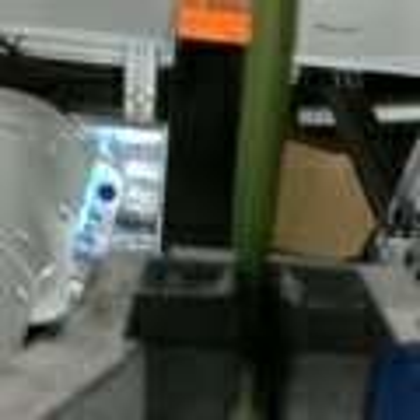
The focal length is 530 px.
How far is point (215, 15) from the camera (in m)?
0.26
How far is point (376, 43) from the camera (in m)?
0.28
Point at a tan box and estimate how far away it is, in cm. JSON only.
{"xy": [323, 204], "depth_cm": 121.6}
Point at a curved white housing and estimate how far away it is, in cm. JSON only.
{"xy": [36, 236], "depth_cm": 34.3}
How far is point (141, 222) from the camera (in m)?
0.47
